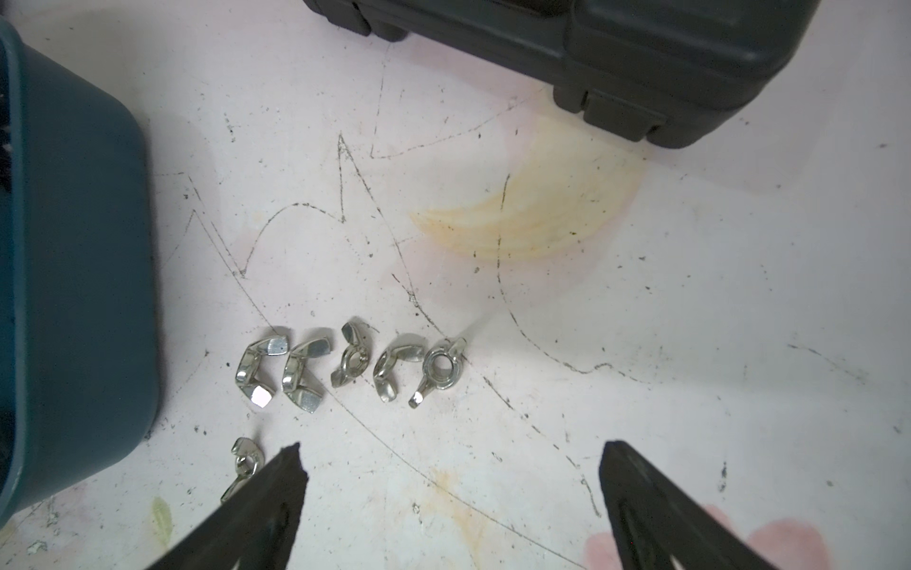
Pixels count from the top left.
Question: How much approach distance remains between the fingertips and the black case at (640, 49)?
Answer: It's 6.9 centimeters.

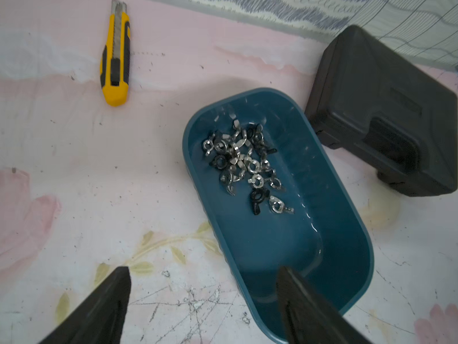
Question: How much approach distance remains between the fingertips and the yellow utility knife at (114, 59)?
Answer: It's 22.9 centimeters.

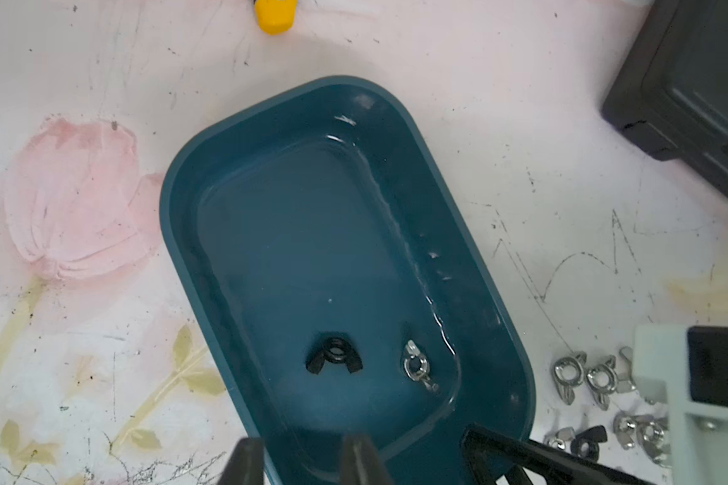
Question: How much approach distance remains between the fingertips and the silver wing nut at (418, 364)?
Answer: It's 17.0 centimeters.

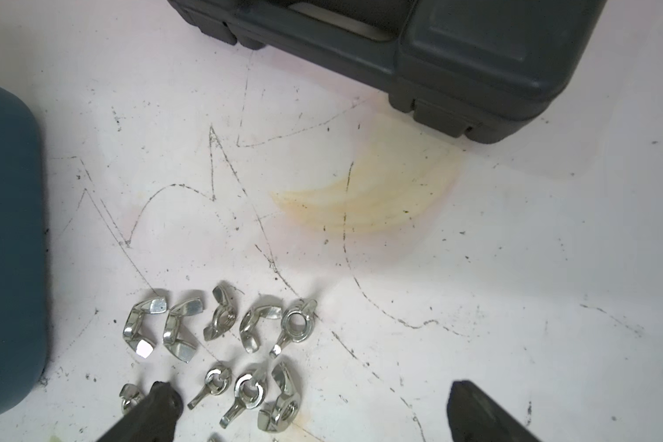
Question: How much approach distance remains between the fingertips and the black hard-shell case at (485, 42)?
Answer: It's 7.7 centimeters.

